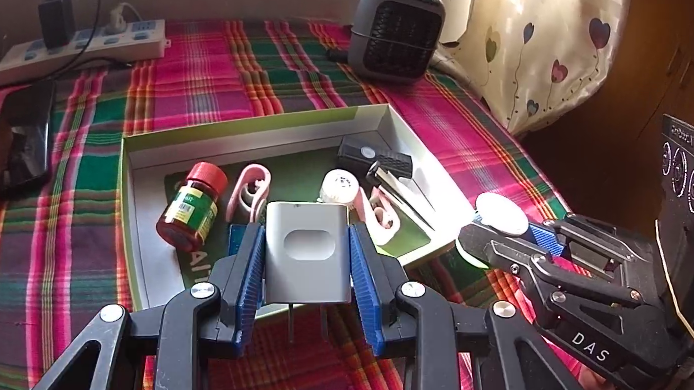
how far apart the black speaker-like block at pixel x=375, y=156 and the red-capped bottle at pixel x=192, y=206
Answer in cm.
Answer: Roughly 14.9 cm.
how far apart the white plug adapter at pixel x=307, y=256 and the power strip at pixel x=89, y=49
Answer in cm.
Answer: Roughly 36.1 cm.
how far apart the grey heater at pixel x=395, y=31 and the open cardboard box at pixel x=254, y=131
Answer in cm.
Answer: Roughly 22.4 cm.
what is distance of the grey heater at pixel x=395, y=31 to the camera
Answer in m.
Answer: The camera is 0.346 m from the grey heater at pixel x=395, y=31.
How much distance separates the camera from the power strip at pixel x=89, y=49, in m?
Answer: The power strip at pixel x=89, y=49 sits about 0.294 m away.
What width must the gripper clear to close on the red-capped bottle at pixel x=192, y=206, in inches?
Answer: 1.1 in or so.
